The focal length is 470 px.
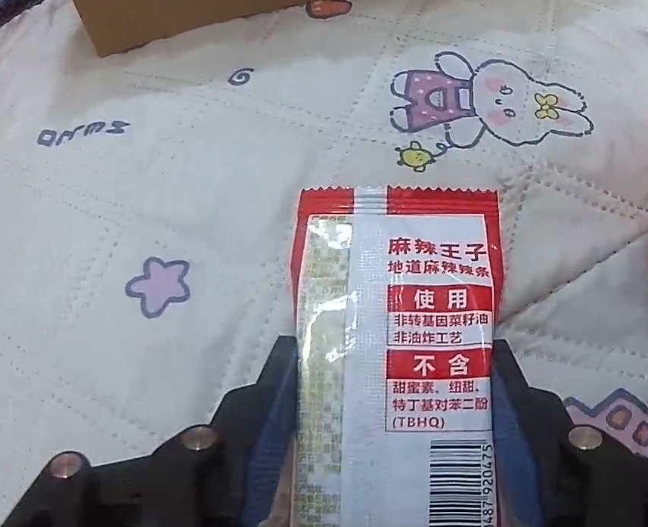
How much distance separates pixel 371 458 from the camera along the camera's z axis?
102mm

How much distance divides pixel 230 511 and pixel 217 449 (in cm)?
1.3

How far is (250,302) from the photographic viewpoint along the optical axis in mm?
135

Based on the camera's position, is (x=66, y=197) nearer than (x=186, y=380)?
No

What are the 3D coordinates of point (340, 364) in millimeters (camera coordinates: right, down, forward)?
(4, 25, 112)

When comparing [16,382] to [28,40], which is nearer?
[16,382]

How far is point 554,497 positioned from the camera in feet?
0.213

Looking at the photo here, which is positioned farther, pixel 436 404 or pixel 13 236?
pixel 13 236

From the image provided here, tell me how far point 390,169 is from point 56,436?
0.140 m

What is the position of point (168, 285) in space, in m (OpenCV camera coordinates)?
(-0.049, 0.007, 0.140)

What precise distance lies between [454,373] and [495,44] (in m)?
0.142

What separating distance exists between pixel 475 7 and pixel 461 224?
0.127m

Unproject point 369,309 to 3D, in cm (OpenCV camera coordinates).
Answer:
(1.1, 1.2, 11.6)

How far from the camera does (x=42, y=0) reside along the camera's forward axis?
0.813 feet

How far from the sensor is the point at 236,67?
179mm

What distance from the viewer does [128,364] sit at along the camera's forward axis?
0.131 metres

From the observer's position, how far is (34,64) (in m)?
0.207

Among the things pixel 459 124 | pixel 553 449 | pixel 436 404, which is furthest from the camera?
pixel 459 124

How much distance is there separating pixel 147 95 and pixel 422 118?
0.376 ft

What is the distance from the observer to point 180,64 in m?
0.184

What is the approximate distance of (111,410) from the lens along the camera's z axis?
0.125m

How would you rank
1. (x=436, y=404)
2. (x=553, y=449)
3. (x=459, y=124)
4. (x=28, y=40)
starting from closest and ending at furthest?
(x=553, y=449)
(x=436, y=404)
(x=459, y=124)
(x=28, y=40)

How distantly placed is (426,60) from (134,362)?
153mm
